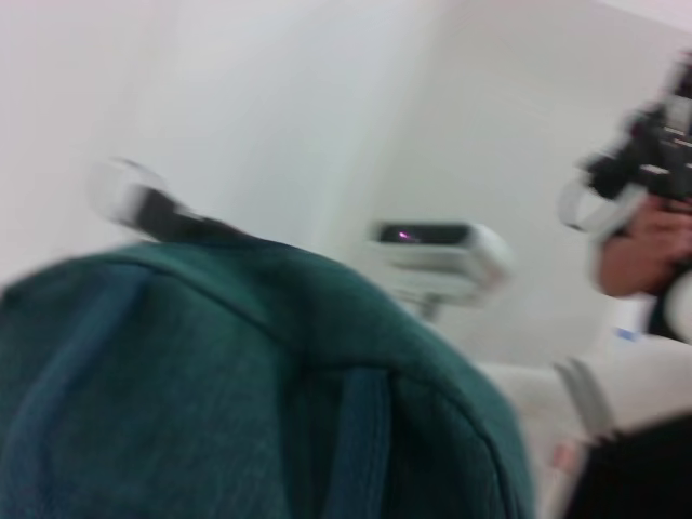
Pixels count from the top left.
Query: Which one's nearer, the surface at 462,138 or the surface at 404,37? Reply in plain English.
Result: Comparing the surface at 462,138 and the surface at 404,37, the smaller distance from the camera belongs to the surface at 404,37.
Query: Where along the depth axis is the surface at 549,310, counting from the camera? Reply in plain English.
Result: The surface at 549,310 is at a depth of 157 centimeters.
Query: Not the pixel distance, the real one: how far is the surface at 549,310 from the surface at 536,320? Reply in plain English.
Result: A string stretched from the surface at 549,310 to the surface at 536,320 would measure 4 centimeters.
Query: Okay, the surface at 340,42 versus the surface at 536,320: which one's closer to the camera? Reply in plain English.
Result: When the surface at 340,42 and the surface at 536,320 are compared by distance to the camera, the closer is the surface at 340,42.
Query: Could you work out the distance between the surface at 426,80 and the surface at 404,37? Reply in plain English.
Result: The Euclidean distance from the surface at 426,80 to the surface at 404,37 measures 28 centimeters.
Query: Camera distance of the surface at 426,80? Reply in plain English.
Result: The z-distance from the camera to the surface at 426,80 is 163 centimeters.
